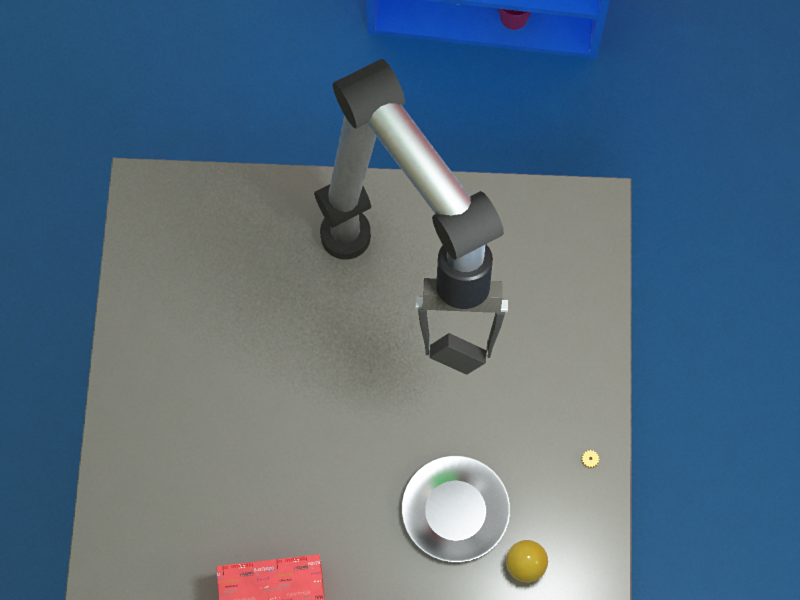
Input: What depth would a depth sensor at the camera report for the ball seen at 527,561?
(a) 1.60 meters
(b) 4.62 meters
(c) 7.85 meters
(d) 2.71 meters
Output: d
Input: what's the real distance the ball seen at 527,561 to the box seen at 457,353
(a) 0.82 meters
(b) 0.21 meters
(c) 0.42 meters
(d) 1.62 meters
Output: c
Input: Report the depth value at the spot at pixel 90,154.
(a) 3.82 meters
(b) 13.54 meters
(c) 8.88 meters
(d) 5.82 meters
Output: a
